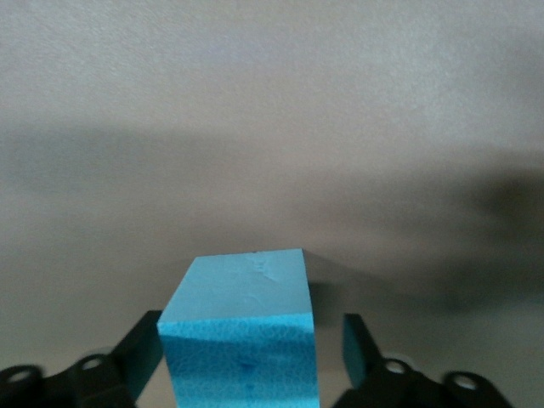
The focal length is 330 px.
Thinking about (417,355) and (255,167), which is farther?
(417,355)

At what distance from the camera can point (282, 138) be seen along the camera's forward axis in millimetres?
160

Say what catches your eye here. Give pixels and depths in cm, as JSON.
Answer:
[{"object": "blue block", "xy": [242, 341], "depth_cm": 11.6}]

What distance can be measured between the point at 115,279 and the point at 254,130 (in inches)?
4.48

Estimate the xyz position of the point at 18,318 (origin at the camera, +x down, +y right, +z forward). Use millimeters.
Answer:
(65, -151, 193)

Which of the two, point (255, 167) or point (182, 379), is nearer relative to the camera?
point (182, 379)

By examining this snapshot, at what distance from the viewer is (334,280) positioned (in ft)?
0.594

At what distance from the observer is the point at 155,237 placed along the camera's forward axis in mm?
176

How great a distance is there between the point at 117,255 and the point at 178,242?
35mm

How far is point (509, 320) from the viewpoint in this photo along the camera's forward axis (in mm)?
185

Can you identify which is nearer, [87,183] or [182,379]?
[182,379]

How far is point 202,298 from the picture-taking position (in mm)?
129

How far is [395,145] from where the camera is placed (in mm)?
160

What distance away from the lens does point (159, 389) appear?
20.5cm

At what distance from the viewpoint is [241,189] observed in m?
0.168

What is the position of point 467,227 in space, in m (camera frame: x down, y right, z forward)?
(0.010, 0.100, 0.171)

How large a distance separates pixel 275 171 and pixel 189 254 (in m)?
0.066

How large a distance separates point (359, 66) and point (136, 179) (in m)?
0.122
